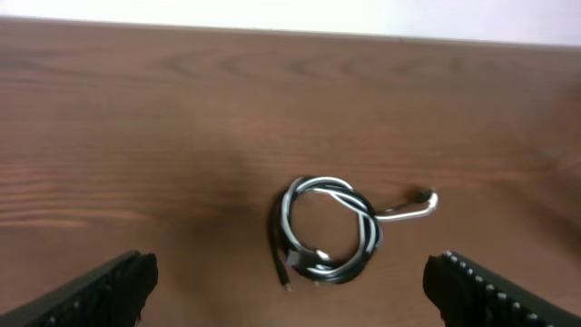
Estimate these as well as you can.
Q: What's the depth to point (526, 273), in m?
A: Roughly 0.358 m.
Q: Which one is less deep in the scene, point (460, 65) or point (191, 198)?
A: Point (191, 198).
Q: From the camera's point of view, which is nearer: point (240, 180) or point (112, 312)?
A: Point (112, 312).
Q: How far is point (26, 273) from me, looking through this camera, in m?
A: Roughly 0.265 m.
